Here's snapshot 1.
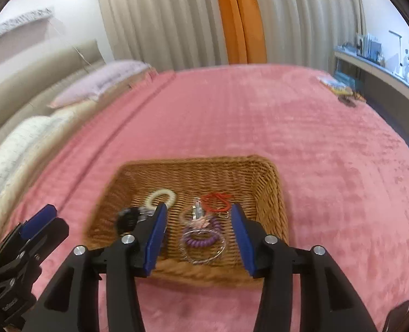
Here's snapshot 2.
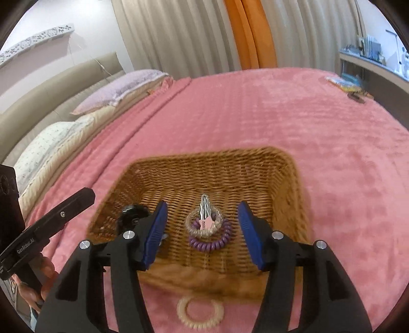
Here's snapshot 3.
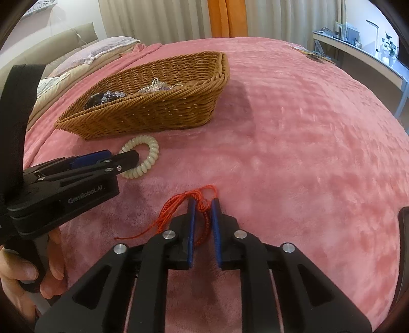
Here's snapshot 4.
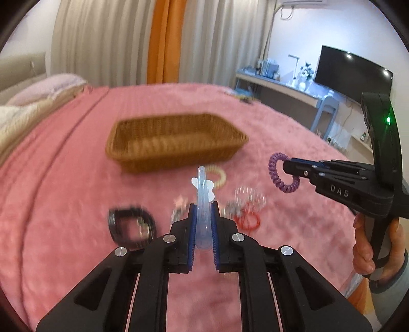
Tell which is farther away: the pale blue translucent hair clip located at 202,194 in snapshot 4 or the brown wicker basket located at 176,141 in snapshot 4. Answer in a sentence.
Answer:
The brown wicker basket is further.
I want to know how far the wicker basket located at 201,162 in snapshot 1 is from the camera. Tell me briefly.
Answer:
Close to 276 millimetres.
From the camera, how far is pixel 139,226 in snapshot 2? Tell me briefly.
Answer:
Approximately 86 millimetres.
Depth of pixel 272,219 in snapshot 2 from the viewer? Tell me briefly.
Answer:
Maybe 183 millimetres.
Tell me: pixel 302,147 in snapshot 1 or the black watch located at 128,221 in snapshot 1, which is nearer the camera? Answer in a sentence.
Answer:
The nearer one is the black watch located at 128,221 in snapshot 1.
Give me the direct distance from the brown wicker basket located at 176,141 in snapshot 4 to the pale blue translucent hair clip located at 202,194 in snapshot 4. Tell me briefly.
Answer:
Best guess: 288 millimetres.
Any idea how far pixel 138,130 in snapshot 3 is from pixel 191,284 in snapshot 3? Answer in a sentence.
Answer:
That's roughly 185 millimetres.
